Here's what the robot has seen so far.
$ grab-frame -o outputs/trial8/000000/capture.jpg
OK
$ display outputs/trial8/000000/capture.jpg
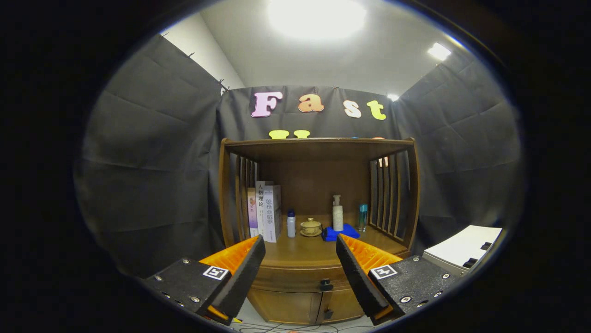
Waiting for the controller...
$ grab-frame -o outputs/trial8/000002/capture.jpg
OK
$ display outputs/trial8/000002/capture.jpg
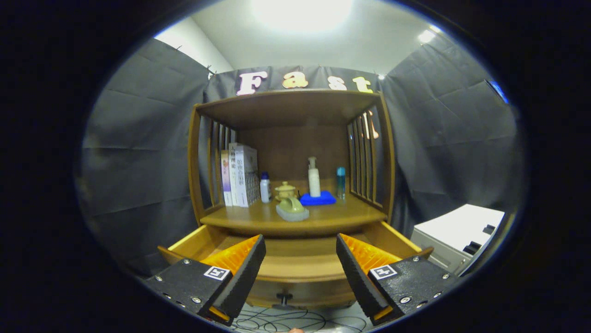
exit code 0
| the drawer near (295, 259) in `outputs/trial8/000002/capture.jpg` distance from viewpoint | 14.0 inches. |
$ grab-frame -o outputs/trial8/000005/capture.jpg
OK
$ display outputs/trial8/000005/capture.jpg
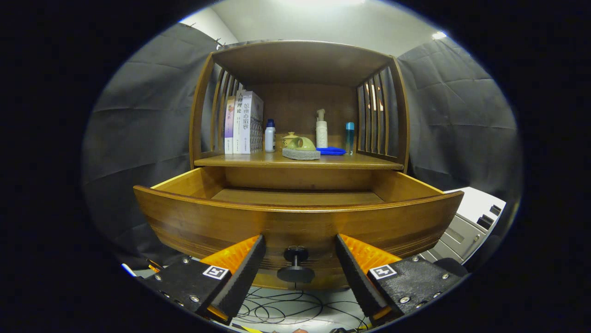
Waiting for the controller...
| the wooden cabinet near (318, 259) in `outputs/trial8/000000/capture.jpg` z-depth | 15.3 inches. |
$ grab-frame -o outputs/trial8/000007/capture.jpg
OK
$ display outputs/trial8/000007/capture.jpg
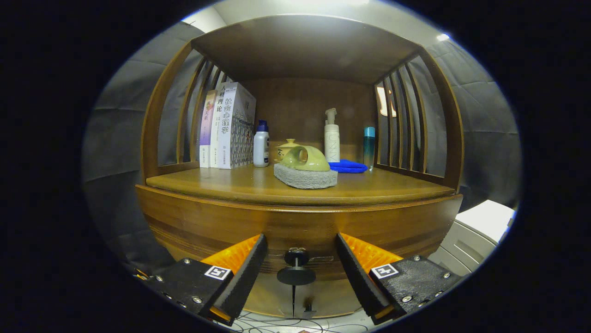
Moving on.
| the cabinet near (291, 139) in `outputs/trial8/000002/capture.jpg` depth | 27.0 inches. |
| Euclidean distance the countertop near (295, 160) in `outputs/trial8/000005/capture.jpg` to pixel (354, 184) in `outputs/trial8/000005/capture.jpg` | 9.4 inches. |
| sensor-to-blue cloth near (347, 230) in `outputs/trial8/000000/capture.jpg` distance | 22.8 inches. |
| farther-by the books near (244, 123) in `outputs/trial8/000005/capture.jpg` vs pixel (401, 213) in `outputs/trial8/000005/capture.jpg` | 13.0 inches. |
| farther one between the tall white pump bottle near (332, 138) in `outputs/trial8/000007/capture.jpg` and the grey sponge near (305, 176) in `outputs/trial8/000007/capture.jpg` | The tall white pump bottle. |
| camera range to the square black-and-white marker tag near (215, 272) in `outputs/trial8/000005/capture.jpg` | 2.4 inches. |
